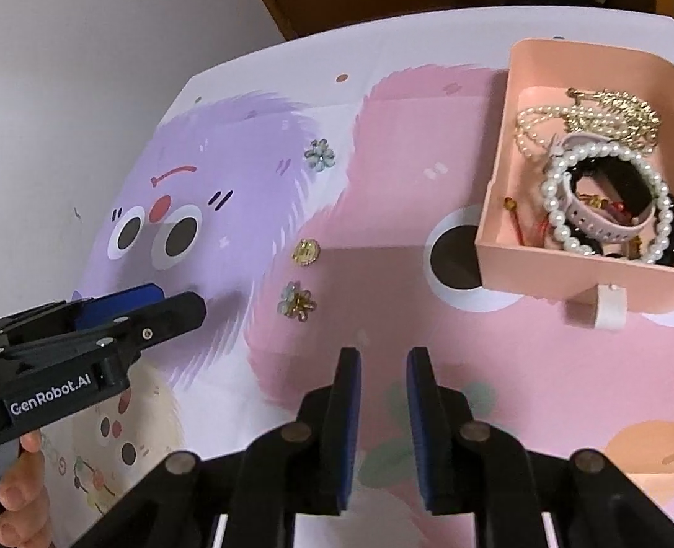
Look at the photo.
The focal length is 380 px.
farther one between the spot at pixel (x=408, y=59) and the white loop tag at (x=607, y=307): spot at pixel (x=408, y=59)
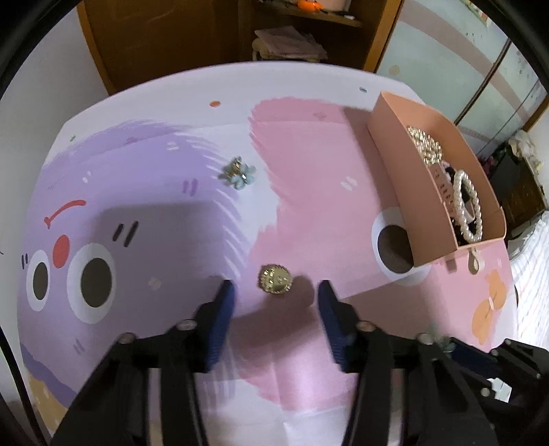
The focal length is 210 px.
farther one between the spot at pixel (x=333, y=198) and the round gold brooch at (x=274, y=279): spot at pixel (x=333, y=198)
